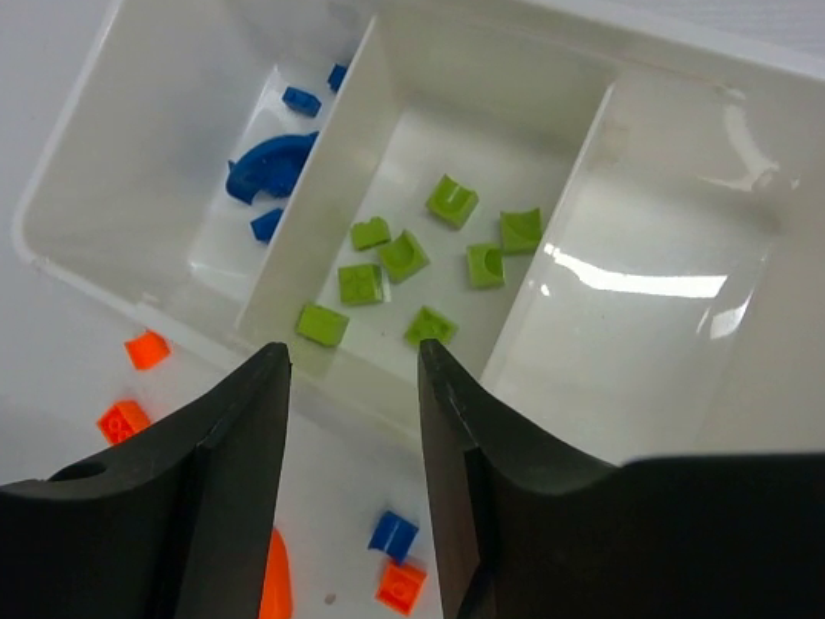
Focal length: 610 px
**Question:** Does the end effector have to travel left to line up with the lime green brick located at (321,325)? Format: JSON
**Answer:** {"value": true}

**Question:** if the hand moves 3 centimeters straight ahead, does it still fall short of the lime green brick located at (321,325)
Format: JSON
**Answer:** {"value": true}

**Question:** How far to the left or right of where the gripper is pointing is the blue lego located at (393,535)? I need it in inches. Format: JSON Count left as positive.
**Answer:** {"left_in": -0.5}

